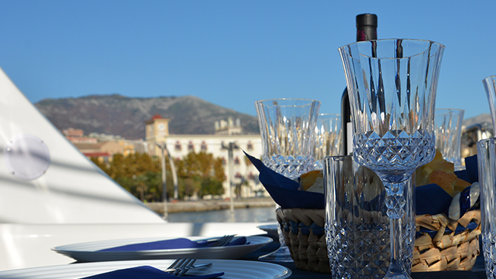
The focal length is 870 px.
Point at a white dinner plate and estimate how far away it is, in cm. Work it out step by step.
Pixel: (158, 253)
Opposite edges: (55, 250), (271, 241)
Size in pixels = √((271 - 55)² + (250 - 241)²) = 216 px
Actual size ≈ 22.2 cm
Depth = focal length · actual size / size in pixels = 870 · 22.2 / 216 = 89.4 cm
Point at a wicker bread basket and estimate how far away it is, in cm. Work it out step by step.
Pixel: (425, 242)
Opposite edges: (283, 236), (477, 243)
Size in pixels = √((477 - 283)² + (243 - 236)²) = 194 px
Actual size ≈ 18.8 cm
Depth = focal length · actual size / size in pixels = 870 · 18.8 / 194 = 84.3 cm
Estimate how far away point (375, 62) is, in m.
0.738
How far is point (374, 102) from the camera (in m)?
0.740
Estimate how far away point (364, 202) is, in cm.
77.3
